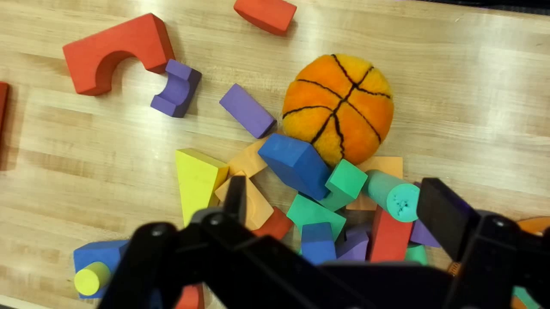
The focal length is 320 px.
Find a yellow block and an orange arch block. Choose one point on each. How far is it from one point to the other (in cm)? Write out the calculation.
Yellow block: at (203, 171), depth ≈ 44.8 cm
Orange arch block: at (136, 39), depth ≈ 45.1 cm
Difference across the image ≈ 21.2 cm
Depth difference = 45.1 - 44.8 = 0.3 cm
Straight-line distance = √(difference across the image² + depth difference²) = √(21.2² + 0.3²) = 21.2 cm
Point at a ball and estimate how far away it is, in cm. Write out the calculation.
Location: (338, 103)
Edge pixels: (296, 76), (384, 138)
Size in pixels = √((384 - 296)² + (138 - 76)²) = 108 px
True size ≈ 13.1 cm
Depth = focal length × true size / size in pixels = 320 × 13.1 / 108 = 38.8 cm
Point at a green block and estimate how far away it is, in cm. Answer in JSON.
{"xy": [306, 213], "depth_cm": 43.7}
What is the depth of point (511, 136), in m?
0.429
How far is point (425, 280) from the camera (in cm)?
8.8
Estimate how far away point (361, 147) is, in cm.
37.1
